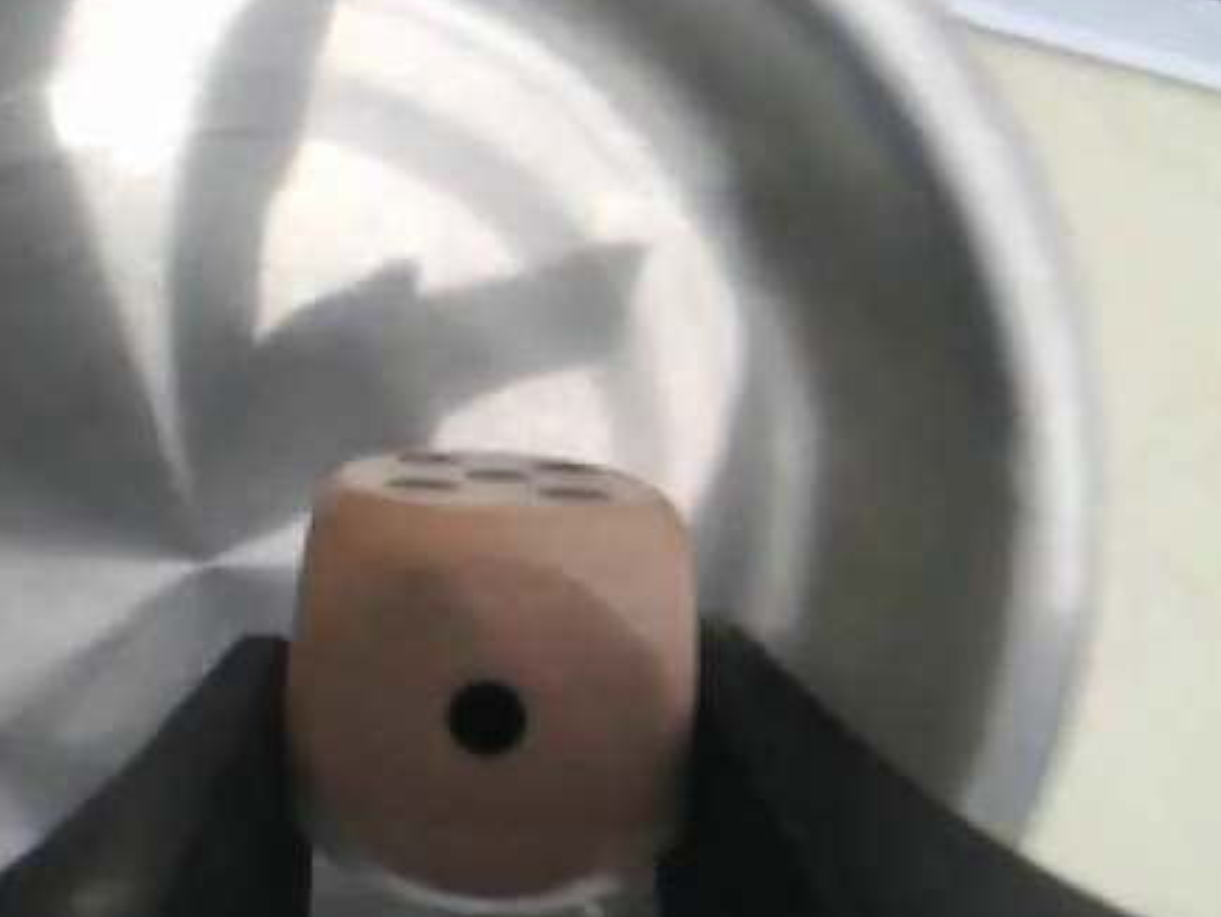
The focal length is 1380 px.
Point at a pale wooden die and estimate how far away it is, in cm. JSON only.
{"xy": [493, 656], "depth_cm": 10.1}
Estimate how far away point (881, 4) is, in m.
0.12
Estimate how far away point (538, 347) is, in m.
0.17
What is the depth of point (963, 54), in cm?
12.6
